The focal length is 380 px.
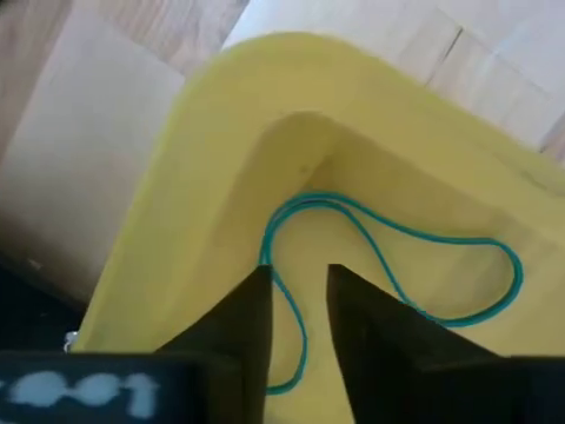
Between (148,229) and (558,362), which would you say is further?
(148,229)

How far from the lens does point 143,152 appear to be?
12.4 cm

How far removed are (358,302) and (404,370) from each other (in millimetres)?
21

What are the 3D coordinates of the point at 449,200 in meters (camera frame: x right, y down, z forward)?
(0.053, -0.004, 0.123)

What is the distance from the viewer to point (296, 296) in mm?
134

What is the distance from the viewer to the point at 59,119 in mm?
122

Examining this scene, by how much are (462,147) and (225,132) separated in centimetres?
7.4

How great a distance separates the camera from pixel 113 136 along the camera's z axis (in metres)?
0.123

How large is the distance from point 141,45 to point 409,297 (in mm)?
118

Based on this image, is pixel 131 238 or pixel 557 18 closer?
pixel 557 18

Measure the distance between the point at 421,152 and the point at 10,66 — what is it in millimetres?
133

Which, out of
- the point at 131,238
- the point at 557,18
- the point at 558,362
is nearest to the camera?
the point at 558,362

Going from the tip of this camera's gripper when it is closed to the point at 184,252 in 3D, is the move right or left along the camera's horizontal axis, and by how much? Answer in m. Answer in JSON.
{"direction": "left", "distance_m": 0.040}

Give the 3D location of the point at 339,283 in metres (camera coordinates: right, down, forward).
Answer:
(0.014, 0.017, 0.093)

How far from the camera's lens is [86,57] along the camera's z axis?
116 millimetres

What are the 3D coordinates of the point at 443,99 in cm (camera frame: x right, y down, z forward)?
(4.8, -3.3, 11.5)

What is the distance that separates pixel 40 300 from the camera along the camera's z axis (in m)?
0.121

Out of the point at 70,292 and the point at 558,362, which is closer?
the point at 558,362

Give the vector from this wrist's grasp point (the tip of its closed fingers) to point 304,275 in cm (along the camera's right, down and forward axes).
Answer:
(0.1, 0.2, 2.3)

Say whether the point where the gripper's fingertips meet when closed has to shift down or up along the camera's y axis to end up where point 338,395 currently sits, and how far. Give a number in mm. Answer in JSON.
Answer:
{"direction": "down", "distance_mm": 49}

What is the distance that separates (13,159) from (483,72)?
153mm

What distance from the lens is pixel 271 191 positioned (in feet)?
0.412

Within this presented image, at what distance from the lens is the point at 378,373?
0.071 metres

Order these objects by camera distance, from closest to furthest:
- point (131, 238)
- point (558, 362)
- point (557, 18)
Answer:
point (558, 362), point (557, 18), point (131, 238)

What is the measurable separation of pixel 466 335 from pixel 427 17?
10.3 cm

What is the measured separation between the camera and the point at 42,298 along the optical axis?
0.396ft

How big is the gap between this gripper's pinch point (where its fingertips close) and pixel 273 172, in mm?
37
